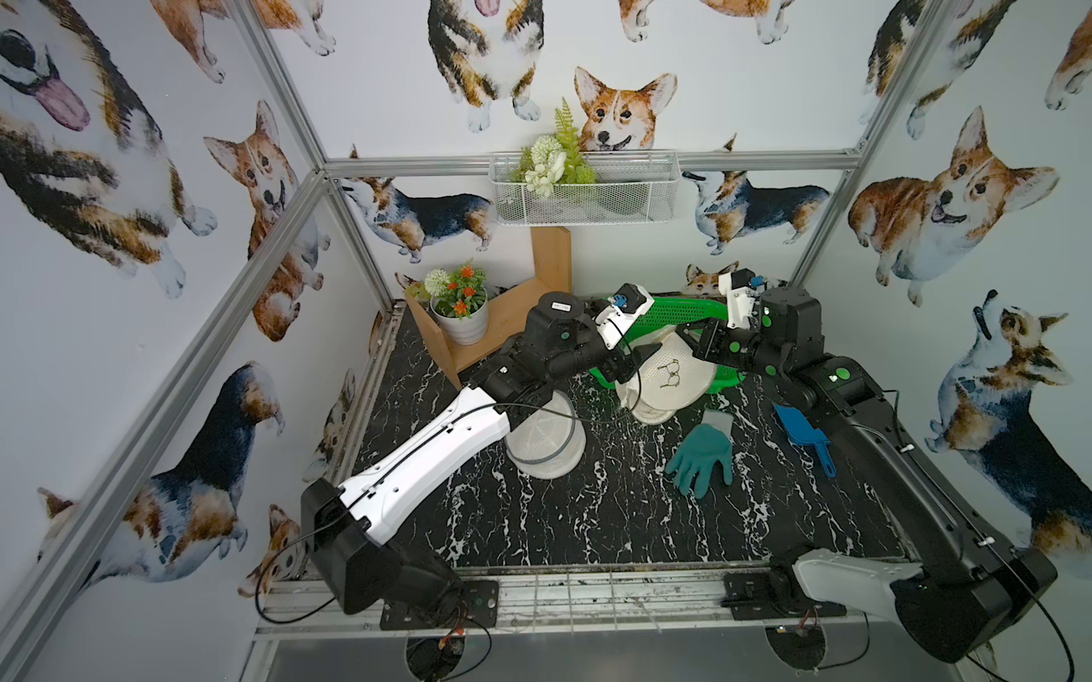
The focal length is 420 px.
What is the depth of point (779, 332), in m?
0.534
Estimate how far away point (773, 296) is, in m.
0.539
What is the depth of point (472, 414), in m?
0.483
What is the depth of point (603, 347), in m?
0.597
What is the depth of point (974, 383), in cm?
72.0
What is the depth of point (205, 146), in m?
0.651
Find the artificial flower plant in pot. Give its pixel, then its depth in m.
(458, 298), 0.942 m
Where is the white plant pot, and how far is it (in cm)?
(470, 329), 99.1 cm
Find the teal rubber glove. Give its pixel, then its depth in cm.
(708, 443), 95.2 cm
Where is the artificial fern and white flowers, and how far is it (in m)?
(550, 161), 0.803 m
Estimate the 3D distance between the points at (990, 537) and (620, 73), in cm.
87.9
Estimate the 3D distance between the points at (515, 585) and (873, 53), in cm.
121.4
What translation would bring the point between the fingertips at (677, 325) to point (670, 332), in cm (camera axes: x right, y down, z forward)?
-0.8, 1.1, 1.3
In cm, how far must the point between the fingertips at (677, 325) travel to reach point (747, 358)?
14.6
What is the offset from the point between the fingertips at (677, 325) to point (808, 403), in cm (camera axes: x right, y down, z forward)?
9.7, 9.5, -22.4
